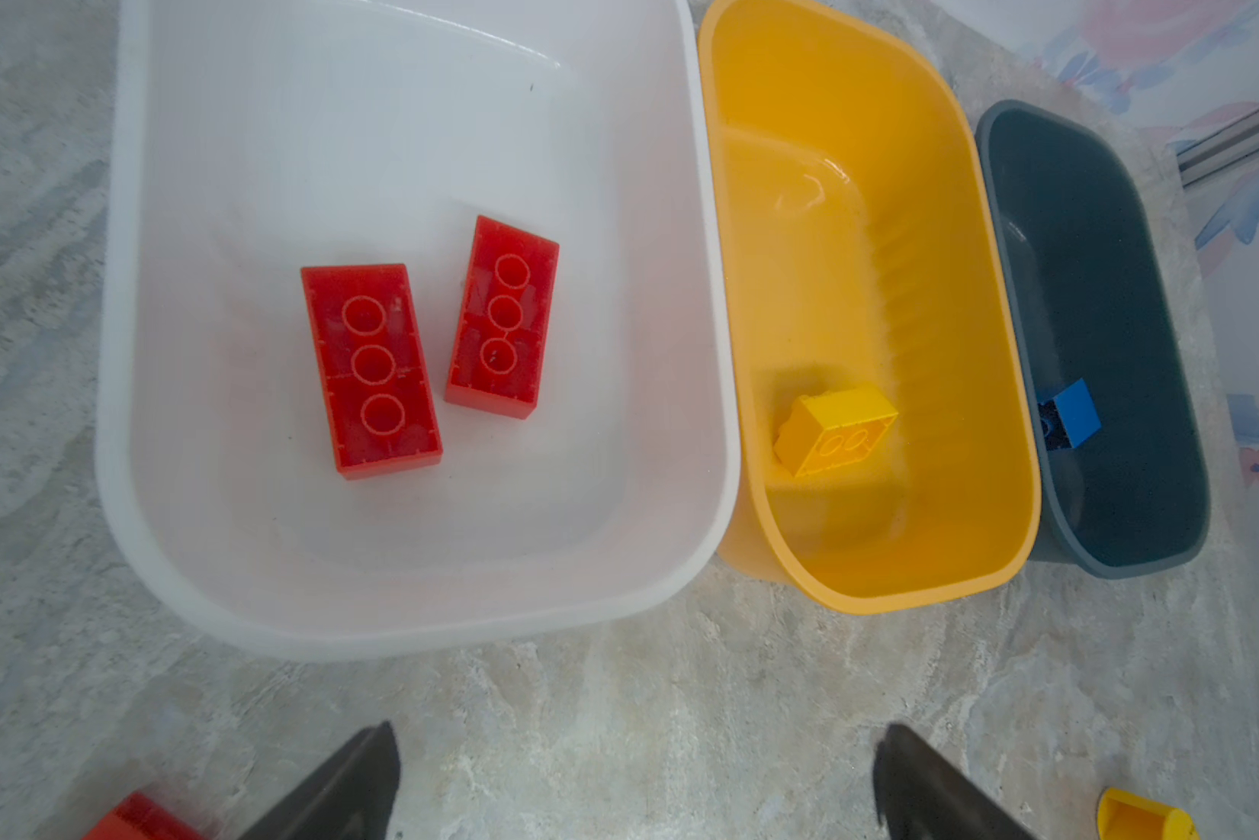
Getting the yellow brick at pixel (x=837, y=426) to the white plastic tub at pixel (x=323, y=131) means moving it which way on screen, right or left?
=> left
Compared with the yellow tub at pixel (x=862, y=268), is the yellow brick at pixel (x=837, y=426) down or up in the picture?
=> down
quick depth q: does the yellow tub at pixel (x=862, y=268) need to go farther from the cam or closer to the cam to get to the white plastic tub at pixel (x=323, y=131)?
=> closer
With the yellow tub at pixel (x=862, y=268) as the reference, is the white plastic tub at pixel (x=323, y=131) to its left or right in the image?
=> left
Ignoring left and right, is the yellow brick at pixel (x=837, y=426) up or down from the white plastic tub at pixel (x=323, y=131) in the picture?
=> down
